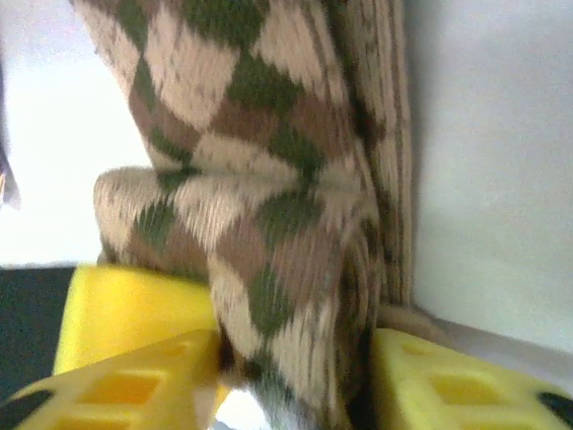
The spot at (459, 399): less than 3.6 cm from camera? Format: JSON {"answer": false}
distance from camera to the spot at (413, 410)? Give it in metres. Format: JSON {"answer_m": 0.063}
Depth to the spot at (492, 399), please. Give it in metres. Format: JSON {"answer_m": 0.067}
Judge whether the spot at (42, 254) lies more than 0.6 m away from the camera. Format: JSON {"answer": false}
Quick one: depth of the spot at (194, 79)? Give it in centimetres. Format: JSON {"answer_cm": 7.8}
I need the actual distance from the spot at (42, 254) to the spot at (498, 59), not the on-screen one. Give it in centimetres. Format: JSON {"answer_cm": 32.4}
